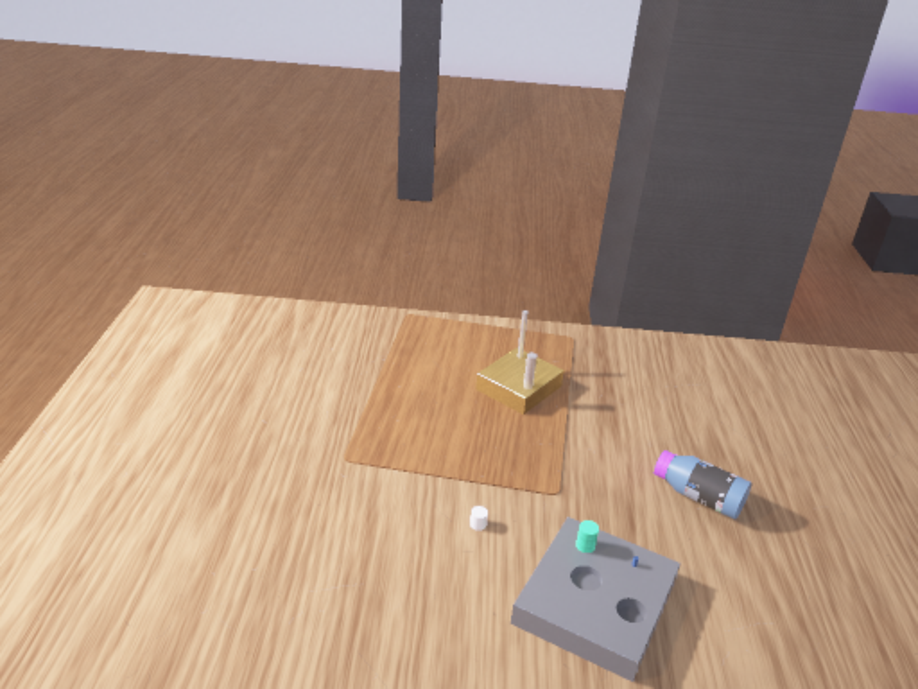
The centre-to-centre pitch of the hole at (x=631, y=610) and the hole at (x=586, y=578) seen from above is 2.0 inches.
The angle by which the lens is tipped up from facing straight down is 57°.
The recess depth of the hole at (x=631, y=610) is 0.5 inches.
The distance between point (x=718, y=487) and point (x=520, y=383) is 10.6 inches.
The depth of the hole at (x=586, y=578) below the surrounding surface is 0.3 inches.
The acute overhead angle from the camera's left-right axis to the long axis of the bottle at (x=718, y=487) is 36°.
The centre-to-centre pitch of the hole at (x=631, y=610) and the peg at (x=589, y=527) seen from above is 3.2 inches.
